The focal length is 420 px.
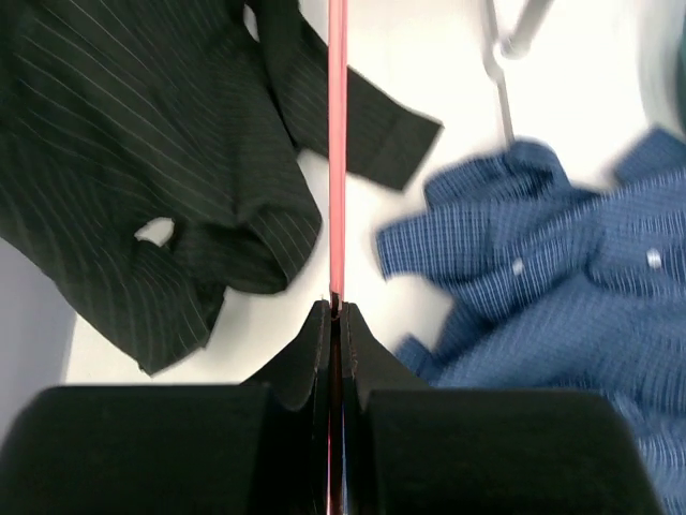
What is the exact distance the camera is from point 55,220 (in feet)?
0.726

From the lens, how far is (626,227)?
0.416m

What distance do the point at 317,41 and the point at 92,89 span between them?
12.90 inches

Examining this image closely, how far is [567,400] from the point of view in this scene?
0.034 meters

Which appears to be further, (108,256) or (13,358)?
(13,358)

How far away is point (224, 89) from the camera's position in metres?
0.418

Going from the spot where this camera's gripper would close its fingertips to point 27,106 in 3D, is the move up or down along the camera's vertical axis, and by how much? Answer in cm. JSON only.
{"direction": "up", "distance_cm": 10.1}

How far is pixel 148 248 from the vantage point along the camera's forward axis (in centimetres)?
33.3

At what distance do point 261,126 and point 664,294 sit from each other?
41.5 centimetres

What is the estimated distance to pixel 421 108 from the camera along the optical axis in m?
0.527

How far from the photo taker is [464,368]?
372mm

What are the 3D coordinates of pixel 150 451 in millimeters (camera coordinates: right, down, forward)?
(-15, 14, 31)

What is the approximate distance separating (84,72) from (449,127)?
1.316ft

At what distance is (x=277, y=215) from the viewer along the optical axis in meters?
0.419

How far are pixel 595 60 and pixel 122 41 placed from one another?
55.1 cm

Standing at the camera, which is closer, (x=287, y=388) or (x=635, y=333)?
(x=287, y=388)

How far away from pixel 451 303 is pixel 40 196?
38.0 centimetres

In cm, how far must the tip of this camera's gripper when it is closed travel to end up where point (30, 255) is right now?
17.9

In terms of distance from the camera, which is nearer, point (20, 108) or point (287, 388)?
point (287, 388)

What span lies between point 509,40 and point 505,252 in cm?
27.1

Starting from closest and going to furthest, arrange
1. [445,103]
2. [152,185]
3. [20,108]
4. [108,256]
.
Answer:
[20,108] → [108,256] → [152,185] → [445,103]

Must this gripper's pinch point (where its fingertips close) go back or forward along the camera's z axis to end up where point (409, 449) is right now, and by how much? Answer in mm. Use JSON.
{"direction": "back", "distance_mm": 115}

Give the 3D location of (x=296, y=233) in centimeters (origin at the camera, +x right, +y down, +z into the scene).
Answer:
(-5.0, -2.9, 43.0)

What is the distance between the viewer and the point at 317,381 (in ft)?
0.268

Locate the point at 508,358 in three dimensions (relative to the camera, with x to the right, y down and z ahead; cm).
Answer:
(14.9, 8.9, 37.9)

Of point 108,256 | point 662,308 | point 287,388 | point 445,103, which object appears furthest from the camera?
point 445,103

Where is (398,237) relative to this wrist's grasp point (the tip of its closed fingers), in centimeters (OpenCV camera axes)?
(5.9, -4.5, 30.0)
